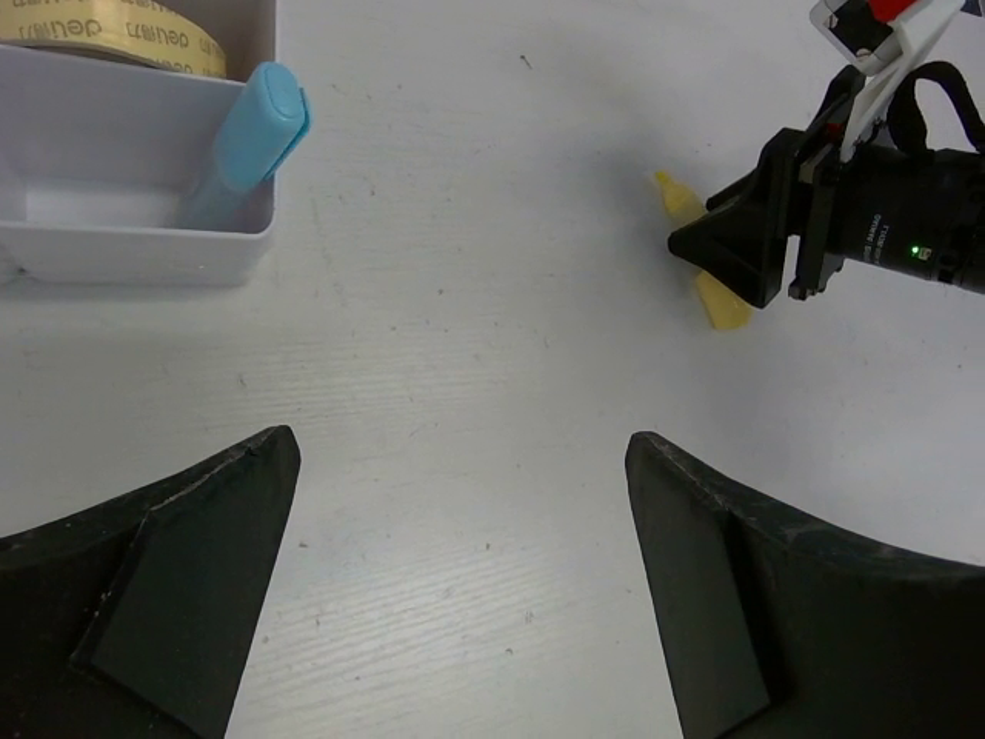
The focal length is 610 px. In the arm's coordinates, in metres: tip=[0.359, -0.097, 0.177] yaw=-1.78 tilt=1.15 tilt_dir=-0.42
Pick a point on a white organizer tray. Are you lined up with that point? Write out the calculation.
White organizer tray: pixel (103, 139)
Going straight down, the gripper lands at: (328, 473)
Gap right in the image ~ -0.102 m
Gap up in the image ~ 0.118 m
Image right, in the arm's axes = (cos(yaw), sin(yaw)) = (cos(-1.78), sin(-1.78)) = (-0.208, -0.978)
Image up, in the arm's axes = (-sin(yaw), cos(yaw)) = (0.978, -0.208)
Move = gap right * image right + gap up * image up = -0.102 * (-0.208, -0.978) + 0.118 * (0.978, -0.208) = (0.137, 0.075) m
Goal = tip + move = (0.359, -0.097) + (0.137, 0.075) = (0.496, -0.022) m
Distance to move = sqrt(0.137**2 + 0.075**2) = 0.156 m
Lined up (within 0.02 m)? 0.156 >= 0.02, so no
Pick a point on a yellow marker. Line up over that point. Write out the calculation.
Yellow marker: pixel (730, 311)
Going straight down, the gripper lands at: (328, 473)
Gap right in the image ~ 0.249 m
Gap up in the image ~ 0.110 m
Image right, in the arm's axes = (cos(yaw), sin(yaw)) = (cos(-1.78), sin(-1.78)) = (-0.208, -0.978)
Image up, in the arm's axes = (-sin(yaw), cos(yaw)) = (0.978, -0.208)
Move = gap right * image right + gap up * image up = 0.249 * (-0.208, -0.978) + 0.110 * (0.978, -0.208) = (0.056, -0.266) m
Goal = tip + move = (0.359, -0.097) + (0.056, -0.266) = (0.415, -0.363) m
Distance to move = sqrt(0.056**2 + (-0.266)**2) = 0.272 m
Lined up already (within 0.02 m)? 0.272 >= 0.02, so no
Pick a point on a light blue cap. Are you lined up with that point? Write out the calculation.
Light blue cap: pixel (268, 119)
Going straight down, the gripper lands at: (328, 473)
Gap right in the image ~ -0.048 m
Gap up in the image ~ 0.103 m
Image right, in the arm's axes = (cos(yaw), sin(yaw)) = (cos(-1.78), sin(-1.78)) = (-0.208, -0.978)
Image up, in the arm's axes = (-sin(yaw), cos(yaw)) = (0.978, -0.208)
Move = gap right * image right + gap up * image up = -0.048 * (-0.208, -0.978) + 0.103 * (0.978, -0.208) = (0.111, 0.026) m
Goal = tip + move = (0.359, -0.097) + (0.111, 0.026) = (0.470, -0.071) m
Distance to move = sqrt(0.111**2 + 0.026**2) = 0.114 m
Lined up (within 0.02 m)? 0.114 >= 0.02, so no
